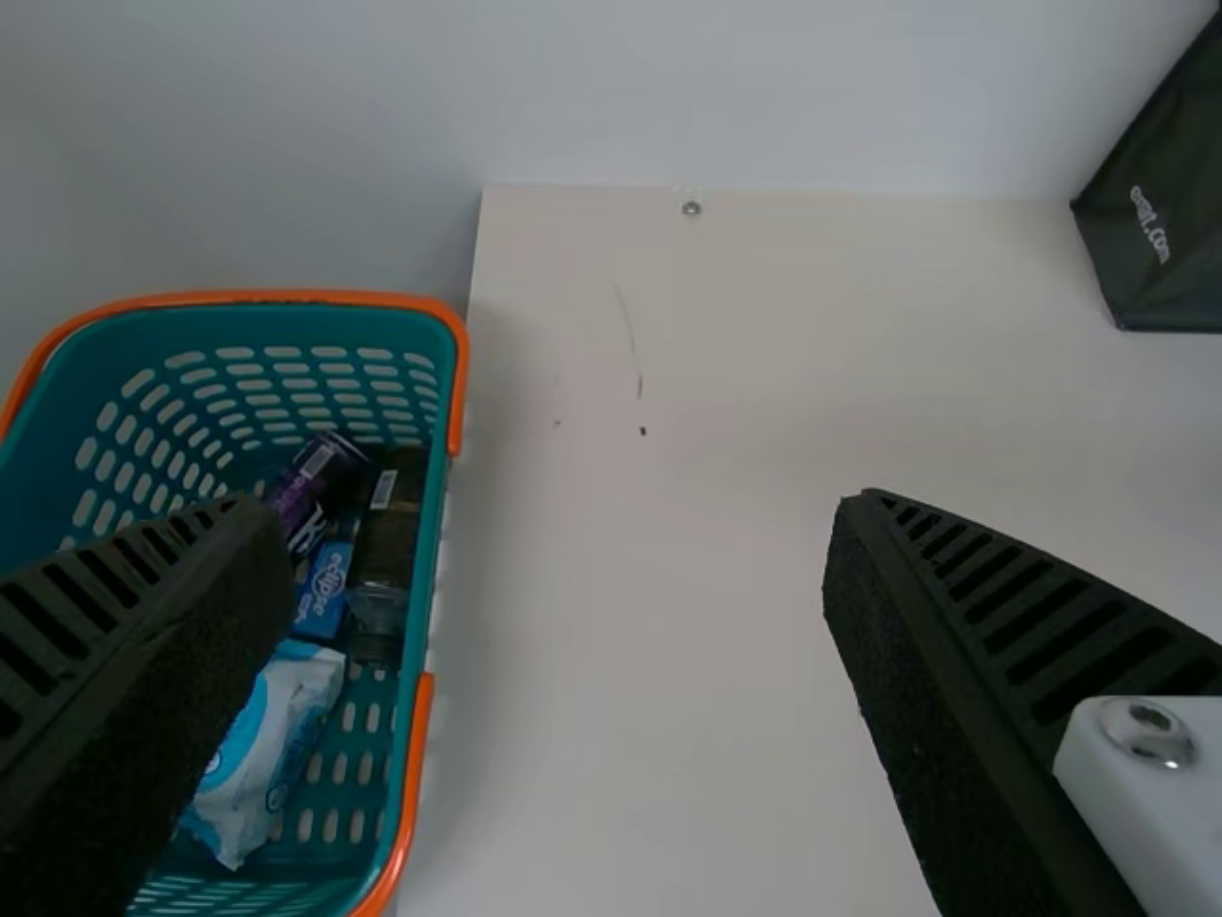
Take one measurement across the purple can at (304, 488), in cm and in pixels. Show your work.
Actual size ≈ 5.3 cm
Edge pixels: (284, 473), (339, 515)
Size in the image = sqrt((339 - 284)^2 + (515 - 473)^2) = 69 px
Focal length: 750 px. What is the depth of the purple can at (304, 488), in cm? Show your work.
Depth = focal length * actual size / size in the image = 750 * 5.3 / 69 = 57.6 cm
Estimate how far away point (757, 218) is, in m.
0.60
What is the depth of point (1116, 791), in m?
0.06
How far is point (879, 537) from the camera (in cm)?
10.0
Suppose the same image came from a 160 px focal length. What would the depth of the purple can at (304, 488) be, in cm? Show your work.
Depth = focal length * actual size / size in the image = 160 * 5.3 / 69 = 12.3 cm
